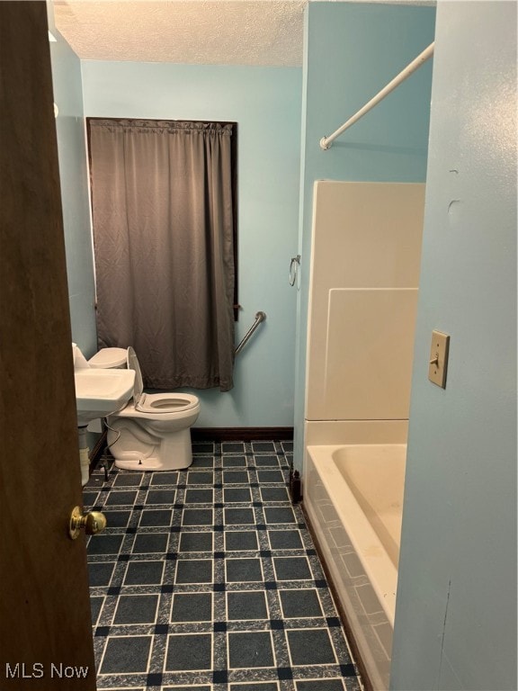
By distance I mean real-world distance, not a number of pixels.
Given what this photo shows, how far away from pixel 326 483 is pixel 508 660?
1431 millimetres

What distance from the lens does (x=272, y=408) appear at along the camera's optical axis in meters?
3.60

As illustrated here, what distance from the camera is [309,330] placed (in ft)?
8.18

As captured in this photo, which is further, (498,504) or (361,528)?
(361,528)

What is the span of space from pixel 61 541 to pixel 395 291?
2045mm

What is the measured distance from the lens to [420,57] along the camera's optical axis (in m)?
1.26

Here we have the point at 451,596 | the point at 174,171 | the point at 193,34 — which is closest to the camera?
the point at 451,596

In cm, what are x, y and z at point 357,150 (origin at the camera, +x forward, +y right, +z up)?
(241, 50, 99)

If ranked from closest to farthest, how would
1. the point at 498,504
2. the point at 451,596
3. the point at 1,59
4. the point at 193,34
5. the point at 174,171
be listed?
1. the point at 1,59
2. the point at 498,504
3. the point at 451,596
4. the point at 193,34
5. the point at 174,171

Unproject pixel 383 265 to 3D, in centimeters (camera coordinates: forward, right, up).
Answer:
(246, 65, 41)

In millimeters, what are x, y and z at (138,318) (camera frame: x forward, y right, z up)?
(3312, -839, 185)

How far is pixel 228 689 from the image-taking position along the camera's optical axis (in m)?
1.57

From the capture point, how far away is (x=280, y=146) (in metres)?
3.24

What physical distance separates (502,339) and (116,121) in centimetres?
302

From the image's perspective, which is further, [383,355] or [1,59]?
[383,355]

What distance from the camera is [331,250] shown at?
2.41 metres

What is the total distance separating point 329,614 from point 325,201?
1862 mm

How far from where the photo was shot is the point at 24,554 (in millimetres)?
707

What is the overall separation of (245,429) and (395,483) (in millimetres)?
1444

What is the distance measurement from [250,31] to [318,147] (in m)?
0.82

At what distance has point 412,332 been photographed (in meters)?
2.54

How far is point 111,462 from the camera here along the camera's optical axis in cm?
323

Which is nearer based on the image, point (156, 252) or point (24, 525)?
point (24, 525)
